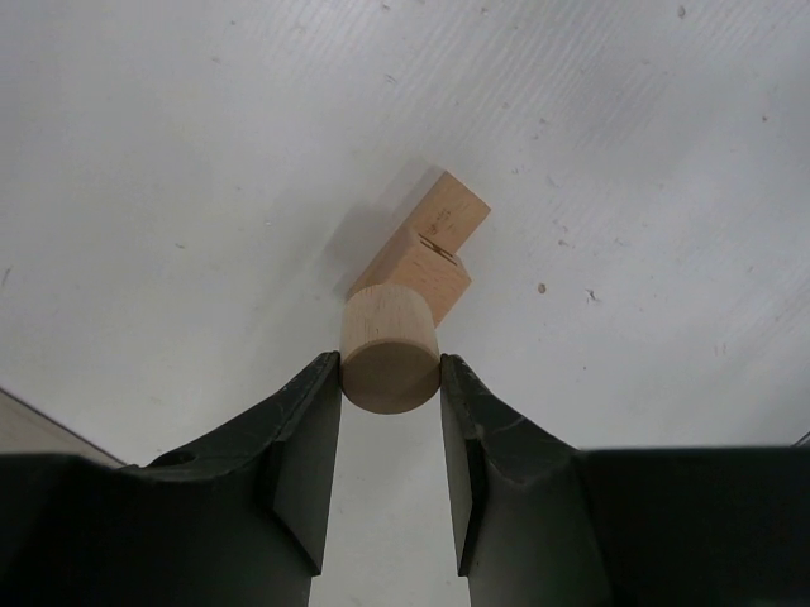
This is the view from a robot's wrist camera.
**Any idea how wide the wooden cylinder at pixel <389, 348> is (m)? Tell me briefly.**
To fit around the wooden cylinder at pixel <389, 348>, the fingers should spread 0.027 m.

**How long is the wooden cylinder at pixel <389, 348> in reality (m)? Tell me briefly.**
The longest side of the wooden cylinder at pixel <389, 348> is approximately 0.039 m.

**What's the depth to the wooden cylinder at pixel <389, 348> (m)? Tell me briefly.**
The camera sees the wooden cylinder at pixel <389, 348> at a depth of 0.134 m.

